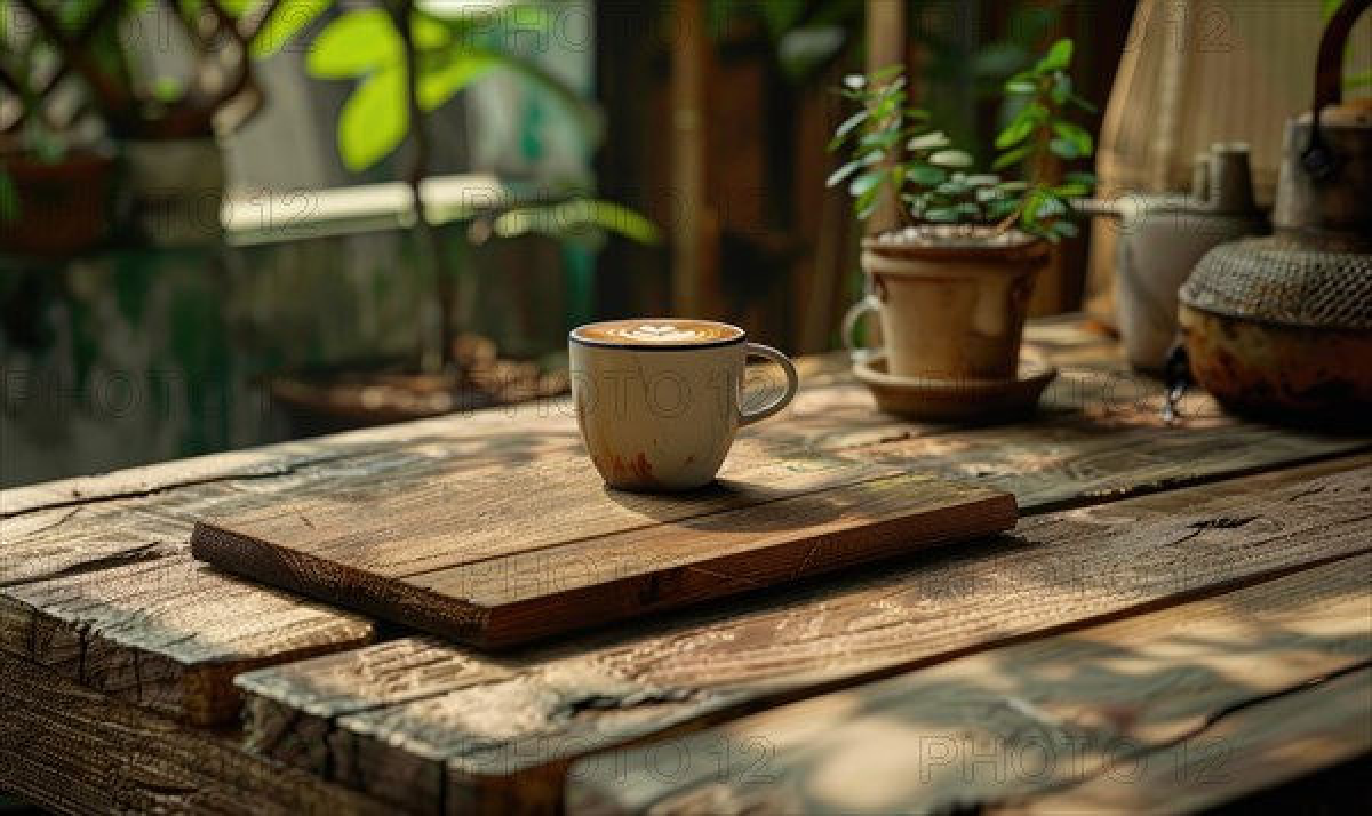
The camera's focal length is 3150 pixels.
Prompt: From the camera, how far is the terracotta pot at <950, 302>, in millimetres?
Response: 1885 millimetres.

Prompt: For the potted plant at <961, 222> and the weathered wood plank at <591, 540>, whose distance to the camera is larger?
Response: The potted plant.

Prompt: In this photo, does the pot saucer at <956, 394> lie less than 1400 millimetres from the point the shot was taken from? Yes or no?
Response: No.

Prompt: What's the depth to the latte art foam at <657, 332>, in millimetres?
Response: 1627 millimetres.

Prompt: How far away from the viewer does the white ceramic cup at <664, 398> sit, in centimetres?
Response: 159.9 centimetres.

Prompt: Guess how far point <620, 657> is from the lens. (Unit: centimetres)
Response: 143.0 centimetres.

